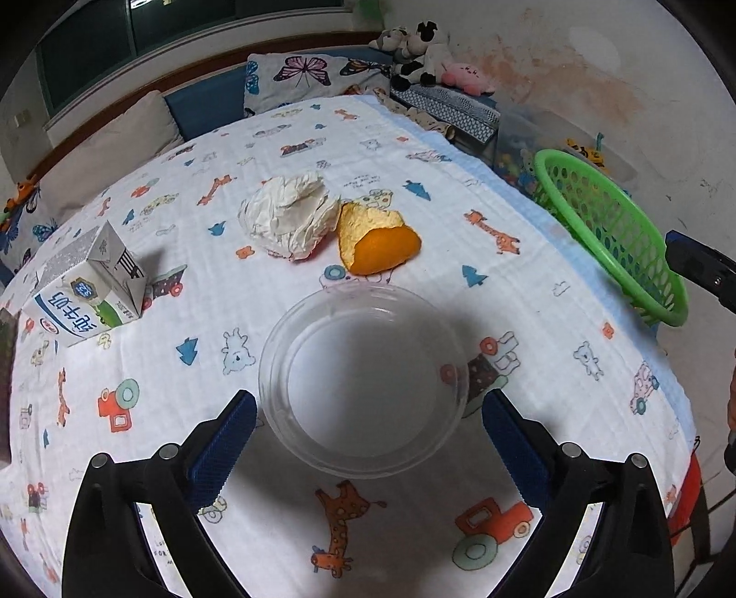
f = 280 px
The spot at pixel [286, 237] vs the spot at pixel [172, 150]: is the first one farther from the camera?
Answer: no
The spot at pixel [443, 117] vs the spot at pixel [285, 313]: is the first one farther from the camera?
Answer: yes
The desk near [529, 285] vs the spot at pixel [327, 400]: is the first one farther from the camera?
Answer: yes
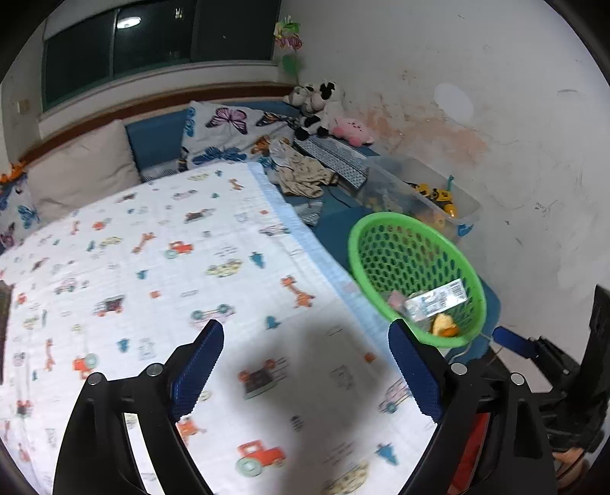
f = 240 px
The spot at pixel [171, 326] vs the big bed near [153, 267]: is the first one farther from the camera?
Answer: no
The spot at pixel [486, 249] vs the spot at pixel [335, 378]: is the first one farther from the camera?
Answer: yes
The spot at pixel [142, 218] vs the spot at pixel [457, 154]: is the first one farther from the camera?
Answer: no
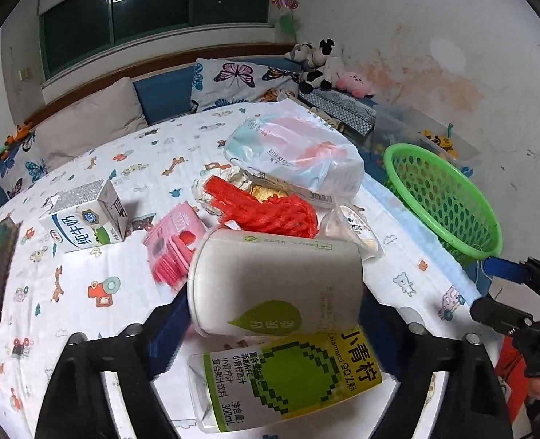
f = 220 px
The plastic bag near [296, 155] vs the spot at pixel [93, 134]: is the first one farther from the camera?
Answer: no
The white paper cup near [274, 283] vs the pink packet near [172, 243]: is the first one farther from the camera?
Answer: no
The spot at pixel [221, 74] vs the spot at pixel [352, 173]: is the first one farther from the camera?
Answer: yes
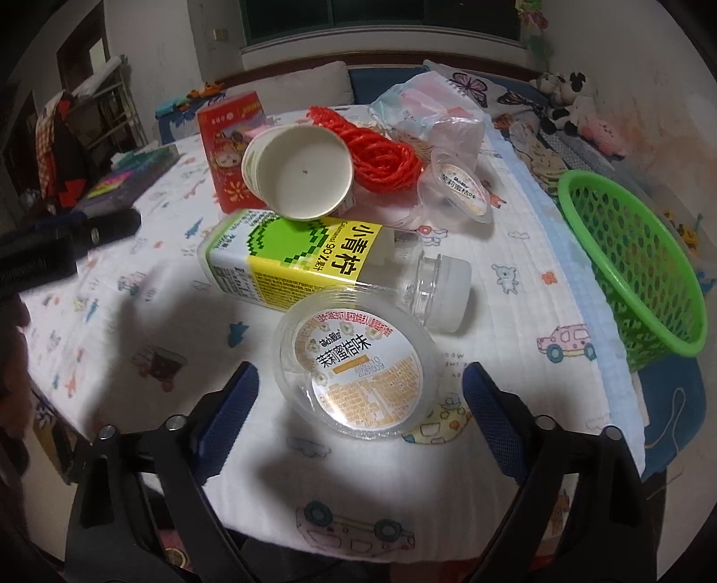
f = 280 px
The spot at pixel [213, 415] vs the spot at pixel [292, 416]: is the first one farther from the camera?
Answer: no
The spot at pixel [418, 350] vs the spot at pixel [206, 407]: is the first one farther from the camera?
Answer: yes
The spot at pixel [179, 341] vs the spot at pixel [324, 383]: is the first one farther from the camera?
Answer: yes
